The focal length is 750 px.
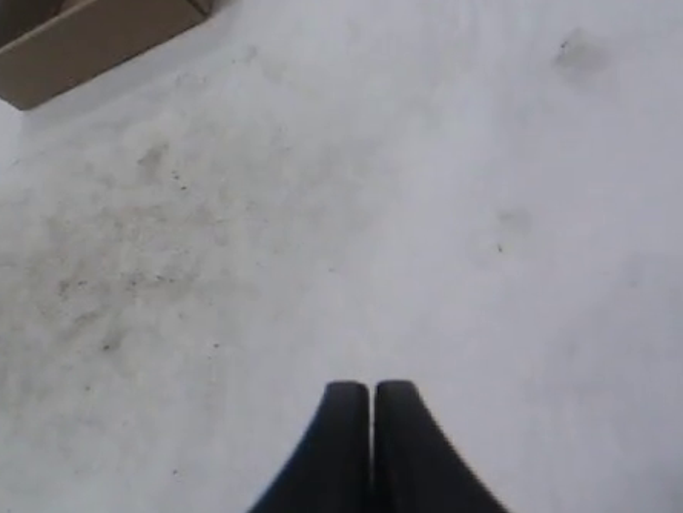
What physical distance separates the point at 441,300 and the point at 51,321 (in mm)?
197

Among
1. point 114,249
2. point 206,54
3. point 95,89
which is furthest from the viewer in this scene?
point 95,89

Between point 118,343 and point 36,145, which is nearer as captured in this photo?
point 118,343

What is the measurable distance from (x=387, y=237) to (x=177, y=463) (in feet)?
0.350

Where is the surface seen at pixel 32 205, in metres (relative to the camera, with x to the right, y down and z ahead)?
(-0.164, -0.028, 0.408)

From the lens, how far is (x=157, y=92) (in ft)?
1.300

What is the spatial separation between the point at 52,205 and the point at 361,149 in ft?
0.626

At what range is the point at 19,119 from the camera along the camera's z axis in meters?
0.471

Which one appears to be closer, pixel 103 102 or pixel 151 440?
pixel 151 440

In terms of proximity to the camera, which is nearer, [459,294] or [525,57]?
[459,294]

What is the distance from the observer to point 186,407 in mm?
276

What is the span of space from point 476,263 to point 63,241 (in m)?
0.226

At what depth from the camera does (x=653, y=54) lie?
9.29 inches

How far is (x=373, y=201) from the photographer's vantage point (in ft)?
0.898

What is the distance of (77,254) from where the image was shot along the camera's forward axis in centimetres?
36.3

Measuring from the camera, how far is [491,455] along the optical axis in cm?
20.5

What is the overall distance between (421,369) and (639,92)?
0.362ft

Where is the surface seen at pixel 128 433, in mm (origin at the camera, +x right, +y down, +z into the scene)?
(-79, 66, 286)

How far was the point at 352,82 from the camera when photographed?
1.025ft

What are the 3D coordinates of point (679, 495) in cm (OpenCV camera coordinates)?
(7.9, 5.5, 17.5)

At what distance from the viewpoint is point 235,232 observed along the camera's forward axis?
1.009 feet

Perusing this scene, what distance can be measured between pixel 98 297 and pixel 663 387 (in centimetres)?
24.0

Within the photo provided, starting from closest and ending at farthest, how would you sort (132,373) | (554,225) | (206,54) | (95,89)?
(554,225)
(132,373)
(206,54)
(95,89)
